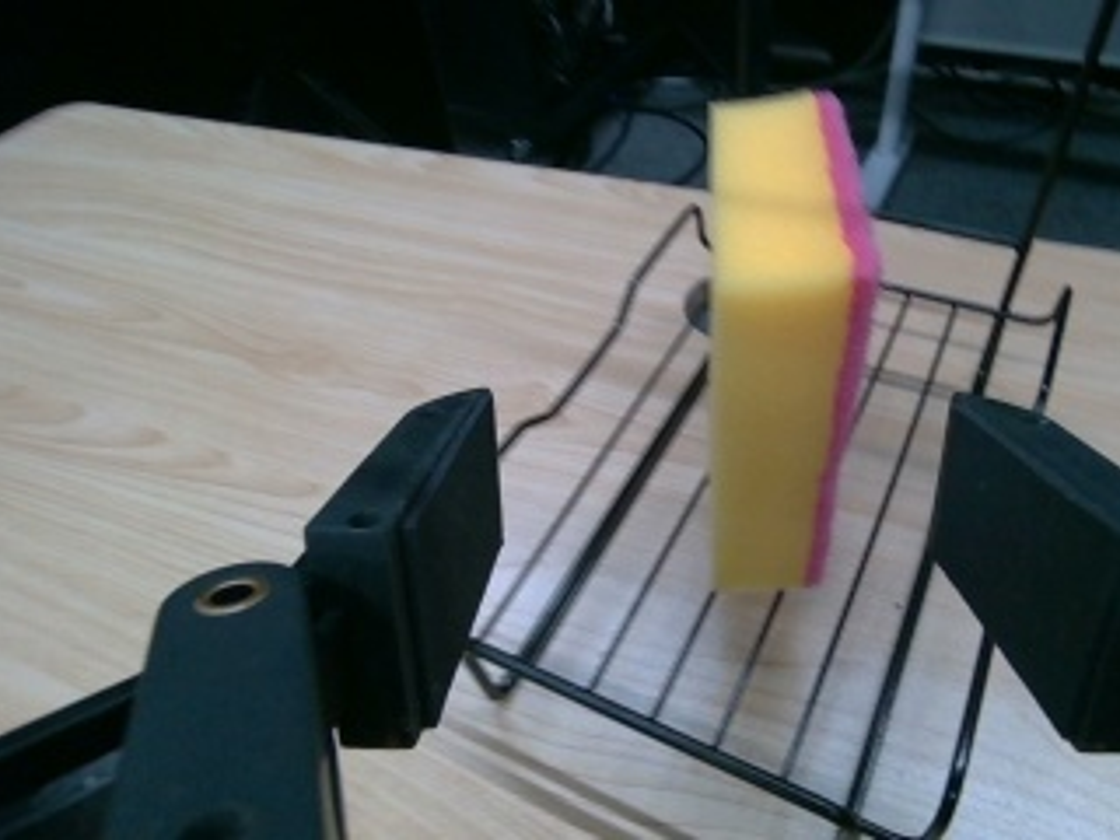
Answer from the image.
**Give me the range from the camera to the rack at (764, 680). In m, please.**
The range from the camera to the rack at (764, 680) is 0.231 metres.

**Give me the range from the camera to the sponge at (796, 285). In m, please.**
The range from the camera to the sponge at (796, 285) is 0.136 metres.

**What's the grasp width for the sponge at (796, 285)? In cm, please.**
Edge to edge, the sponge at (796, 285) spans 2.9 centimetres.

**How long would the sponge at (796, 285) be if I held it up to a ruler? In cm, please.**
The overall length of the sponge at (796, 285) works out to 12.0 centimetres.

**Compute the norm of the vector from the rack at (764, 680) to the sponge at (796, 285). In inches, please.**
The 3D distance between the rack at (764, 680) and the sponge at (796, 285) comes to 5.5 inches.

